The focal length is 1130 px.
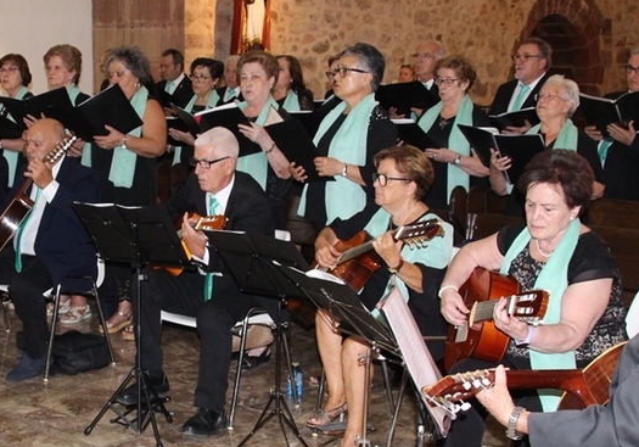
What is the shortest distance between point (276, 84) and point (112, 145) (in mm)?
2053

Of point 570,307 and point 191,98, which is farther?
point 191,98

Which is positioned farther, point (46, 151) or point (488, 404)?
point (46, 151)

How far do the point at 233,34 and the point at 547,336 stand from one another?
30.3 feet

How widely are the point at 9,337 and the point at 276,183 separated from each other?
2054mm

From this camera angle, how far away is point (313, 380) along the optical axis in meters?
6.51

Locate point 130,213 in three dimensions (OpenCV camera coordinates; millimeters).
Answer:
(-846, -45, 5035)

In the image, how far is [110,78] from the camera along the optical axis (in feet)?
24.7

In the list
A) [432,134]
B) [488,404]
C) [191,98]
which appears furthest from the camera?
[191,98]

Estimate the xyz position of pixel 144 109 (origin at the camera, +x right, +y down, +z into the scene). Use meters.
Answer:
(-1.15, -0.75, 7.38)

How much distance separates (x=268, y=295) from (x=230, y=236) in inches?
15.2

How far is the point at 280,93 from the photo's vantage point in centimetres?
900

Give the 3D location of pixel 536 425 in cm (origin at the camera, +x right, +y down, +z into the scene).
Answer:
(59, 56, 315)

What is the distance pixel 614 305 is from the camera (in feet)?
13.8

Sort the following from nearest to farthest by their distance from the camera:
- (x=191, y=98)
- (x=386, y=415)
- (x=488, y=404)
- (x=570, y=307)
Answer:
1. (x=488, y=404)
2. (x=570, y=307)
3. (x=386, y=415)
4. (x=191, y=98)

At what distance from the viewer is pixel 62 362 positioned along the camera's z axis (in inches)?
254

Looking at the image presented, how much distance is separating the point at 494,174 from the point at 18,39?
656 centimetres

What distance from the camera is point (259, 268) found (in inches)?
188

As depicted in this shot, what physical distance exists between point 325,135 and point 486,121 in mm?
1439

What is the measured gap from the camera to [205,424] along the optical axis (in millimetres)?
5477

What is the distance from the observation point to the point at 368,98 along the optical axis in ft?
19.4

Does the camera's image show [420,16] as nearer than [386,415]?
No

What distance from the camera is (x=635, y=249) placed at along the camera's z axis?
20.0ft
